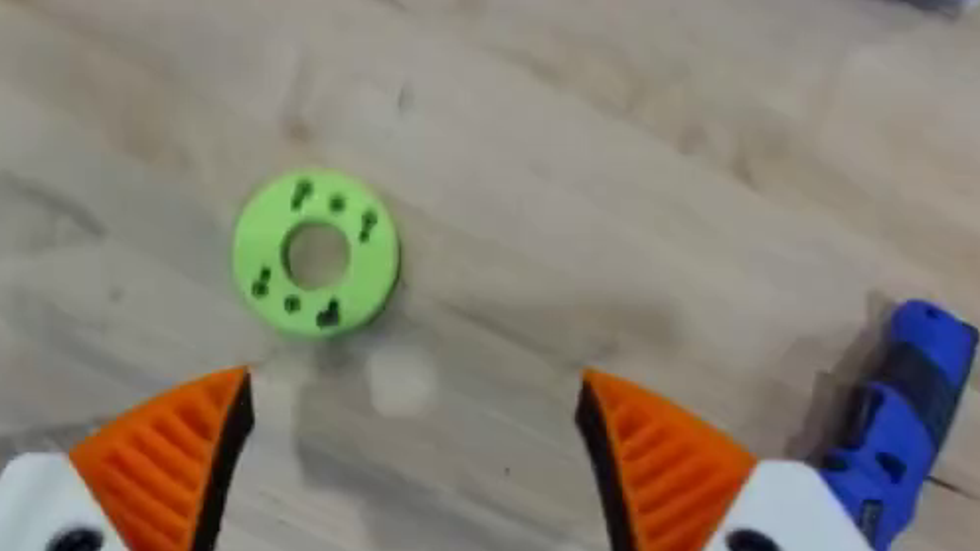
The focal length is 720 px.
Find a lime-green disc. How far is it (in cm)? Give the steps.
Pixel: (313, 194)
Opposite edges: (234, 253), (400, 253)
Size in the image = 400 - 234 = 166 px
True size ≈ 8.9 cm
Distance = focal length * true size / size in the image = 720 * 8.9 / 166 = 38.6 cm
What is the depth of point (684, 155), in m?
0.41
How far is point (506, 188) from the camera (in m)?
0.41
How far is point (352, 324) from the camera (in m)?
0.39
